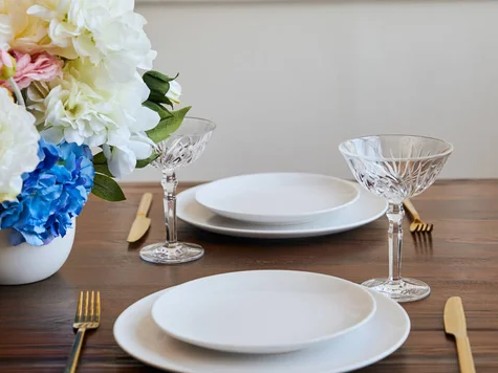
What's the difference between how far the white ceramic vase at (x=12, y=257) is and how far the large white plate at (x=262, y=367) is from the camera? My estimate is 24 cm.
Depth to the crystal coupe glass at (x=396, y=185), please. 133 cm from the camera.
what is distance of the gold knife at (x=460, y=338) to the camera Estimated at 122 cm.
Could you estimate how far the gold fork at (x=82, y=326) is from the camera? Roughly 128 cm.
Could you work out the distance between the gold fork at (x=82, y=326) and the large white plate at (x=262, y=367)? ~21 cm
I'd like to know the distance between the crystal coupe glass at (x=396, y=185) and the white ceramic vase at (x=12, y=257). Somewhere around 40 cm.
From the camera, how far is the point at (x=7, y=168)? The camera is 121 cm from the point at (x=7, y=168).
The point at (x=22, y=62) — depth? Somewhere near 128 cm.
